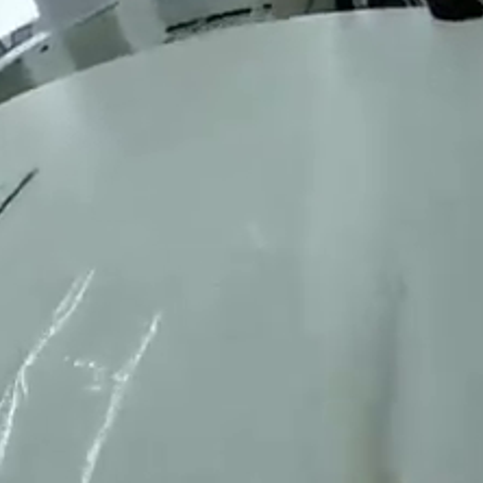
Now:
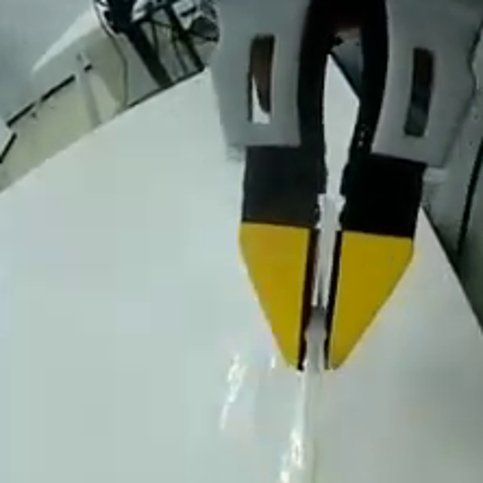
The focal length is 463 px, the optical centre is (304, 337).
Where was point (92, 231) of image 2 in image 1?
[234, 91]
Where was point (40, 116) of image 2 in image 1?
[201, 32]
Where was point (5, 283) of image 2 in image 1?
[119, 114]
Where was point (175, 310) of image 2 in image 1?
[302, 167]
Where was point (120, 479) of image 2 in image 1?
[158, 305]
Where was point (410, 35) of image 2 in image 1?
moved
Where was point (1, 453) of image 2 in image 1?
[35, 250]
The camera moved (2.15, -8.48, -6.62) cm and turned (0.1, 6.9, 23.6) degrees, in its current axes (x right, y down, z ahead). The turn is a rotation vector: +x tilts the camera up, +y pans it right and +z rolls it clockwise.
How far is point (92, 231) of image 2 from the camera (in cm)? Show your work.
Same point in image 1: (234, 91)
Lens distortion: too large to triangulate
Depth by eye ≈ 52.4 cm
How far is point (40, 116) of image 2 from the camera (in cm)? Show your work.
Same point in image 1: (201, 32)
Lens distortion: too large to triangulate
Depth by eye ≈ 332.9 cm
